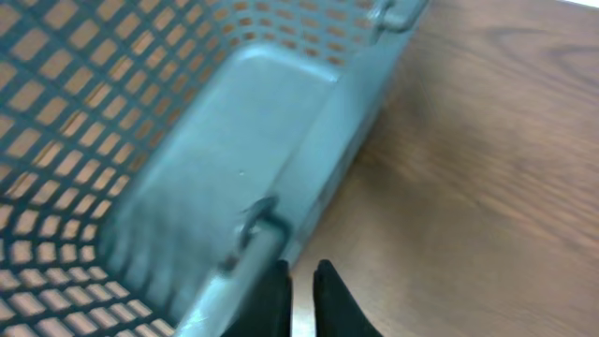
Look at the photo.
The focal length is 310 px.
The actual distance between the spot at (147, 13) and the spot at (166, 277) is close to 11.3 inches.
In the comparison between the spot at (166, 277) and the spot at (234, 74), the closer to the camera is the spot at (166, 277).
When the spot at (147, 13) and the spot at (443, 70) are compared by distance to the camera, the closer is the spot at (147, 13).
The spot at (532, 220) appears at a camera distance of 13.3 inches.
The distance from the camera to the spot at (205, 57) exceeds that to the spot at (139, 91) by 2.3 inches.
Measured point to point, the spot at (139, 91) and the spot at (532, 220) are 18.3 inches apart.
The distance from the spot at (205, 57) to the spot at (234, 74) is 1.8 inches.
